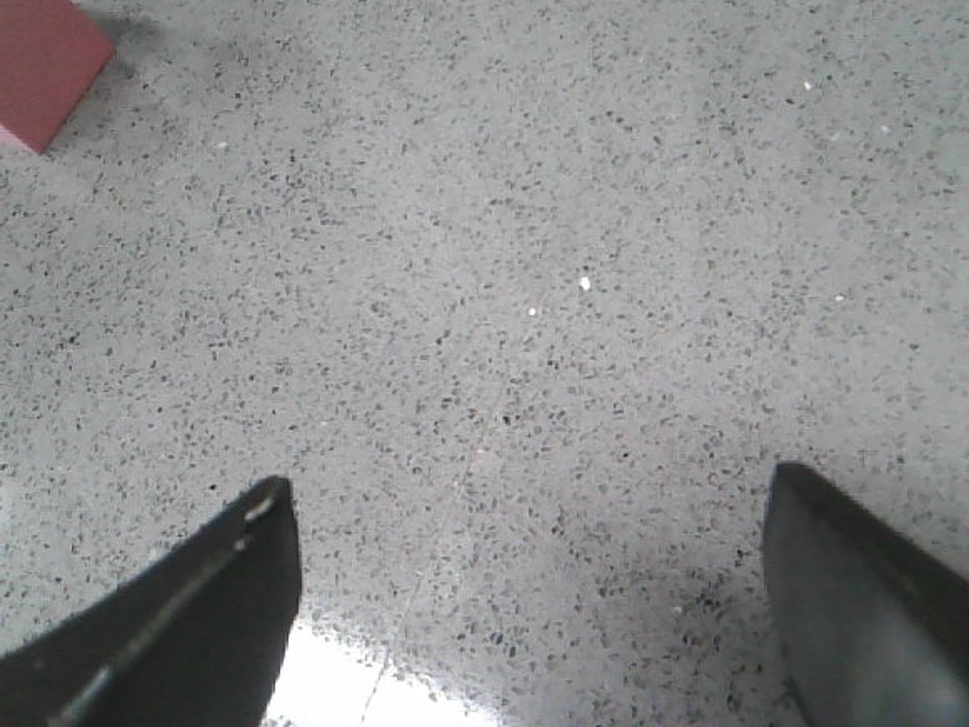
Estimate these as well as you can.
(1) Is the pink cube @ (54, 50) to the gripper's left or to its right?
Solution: left
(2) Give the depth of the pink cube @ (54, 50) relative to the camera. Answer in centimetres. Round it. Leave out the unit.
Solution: 34
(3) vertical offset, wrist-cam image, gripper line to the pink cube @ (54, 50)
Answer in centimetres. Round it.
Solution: 5 up
